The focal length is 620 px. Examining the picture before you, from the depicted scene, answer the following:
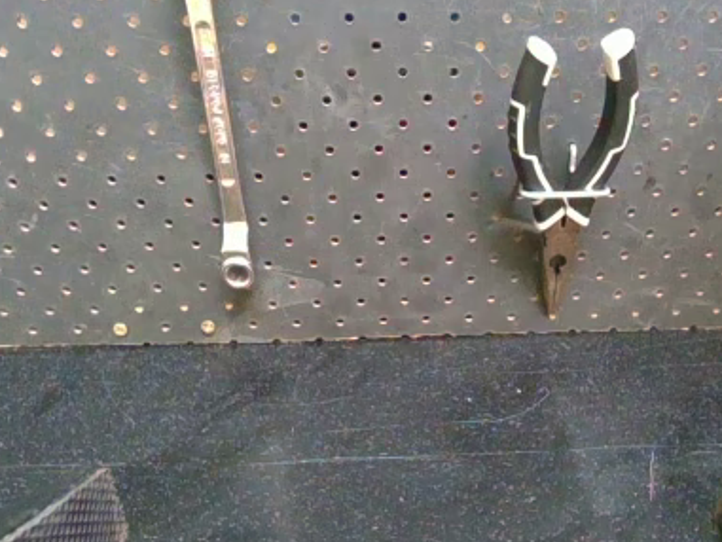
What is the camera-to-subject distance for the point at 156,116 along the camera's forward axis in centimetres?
32.2

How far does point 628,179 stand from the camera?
1.083 ft

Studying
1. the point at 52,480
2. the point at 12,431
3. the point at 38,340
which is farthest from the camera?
the point at 38,340

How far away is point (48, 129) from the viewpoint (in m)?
0.327

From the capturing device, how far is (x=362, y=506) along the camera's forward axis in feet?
0.901

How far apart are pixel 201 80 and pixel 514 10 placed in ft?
0.507

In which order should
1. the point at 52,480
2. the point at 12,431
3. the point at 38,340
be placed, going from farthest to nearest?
the point at 38,340
the point at 12,431
the point at 52,480

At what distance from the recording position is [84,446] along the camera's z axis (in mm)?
316

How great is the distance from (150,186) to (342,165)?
0.104 metres

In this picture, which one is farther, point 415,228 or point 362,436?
point 415,228

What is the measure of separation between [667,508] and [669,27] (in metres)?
0.230

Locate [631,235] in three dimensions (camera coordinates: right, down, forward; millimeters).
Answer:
(157, -20, 345)

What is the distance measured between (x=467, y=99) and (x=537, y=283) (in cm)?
11.7

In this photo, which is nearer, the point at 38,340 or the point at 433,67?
the point at 433,67

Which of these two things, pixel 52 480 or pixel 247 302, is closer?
pixel 52 480

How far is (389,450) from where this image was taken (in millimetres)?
302

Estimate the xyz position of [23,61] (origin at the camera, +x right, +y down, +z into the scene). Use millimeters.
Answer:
(-165, -103, 312)

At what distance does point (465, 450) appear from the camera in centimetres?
29.9

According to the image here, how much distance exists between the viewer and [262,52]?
307 millimetres

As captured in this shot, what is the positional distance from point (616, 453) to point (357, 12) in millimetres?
248

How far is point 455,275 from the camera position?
0.359m

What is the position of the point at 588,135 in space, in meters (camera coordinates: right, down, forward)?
(0.122, -0.072, 0.321)

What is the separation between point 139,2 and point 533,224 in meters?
0.230
